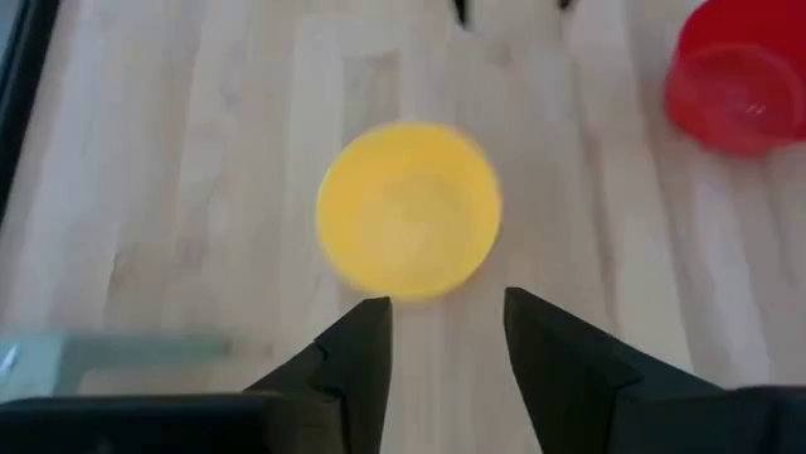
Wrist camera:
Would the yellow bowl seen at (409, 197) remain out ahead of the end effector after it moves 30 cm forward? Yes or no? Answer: no
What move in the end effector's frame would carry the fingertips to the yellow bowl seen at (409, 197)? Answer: left by 0.8 cm; down by 2.6 cm; forward by 20.0 cm
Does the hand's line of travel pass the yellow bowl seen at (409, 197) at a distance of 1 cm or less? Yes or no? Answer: no
